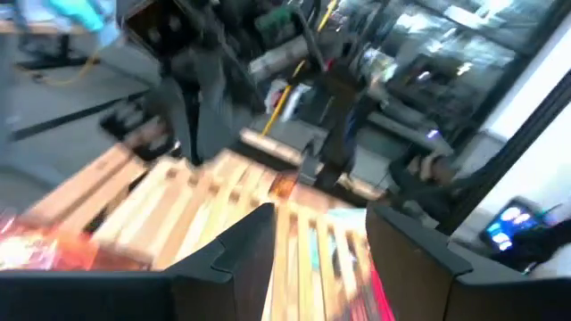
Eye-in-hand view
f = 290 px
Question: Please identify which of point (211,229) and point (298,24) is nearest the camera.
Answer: Point (298,24)

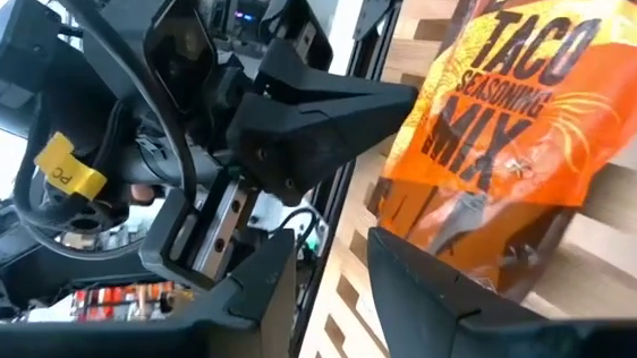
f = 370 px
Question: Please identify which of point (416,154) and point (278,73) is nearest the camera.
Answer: Point (416,154)

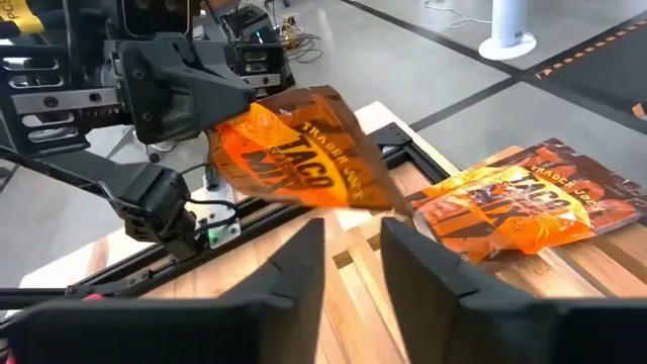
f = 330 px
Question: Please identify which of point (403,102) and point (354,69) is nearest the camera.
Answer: Point (403,102)

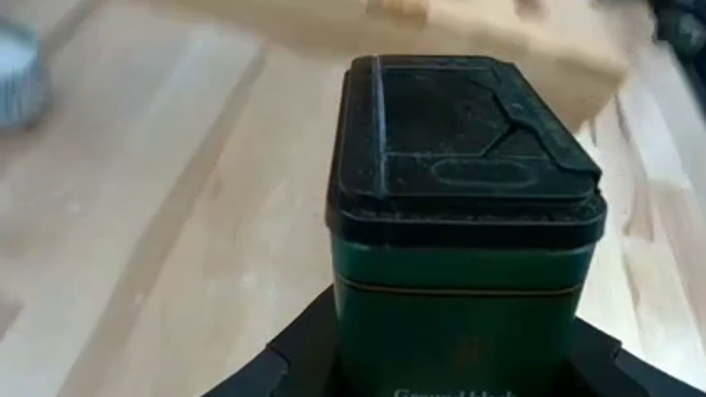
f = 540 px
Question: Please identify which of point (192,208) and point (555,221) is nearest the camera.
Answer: Point (555,221)

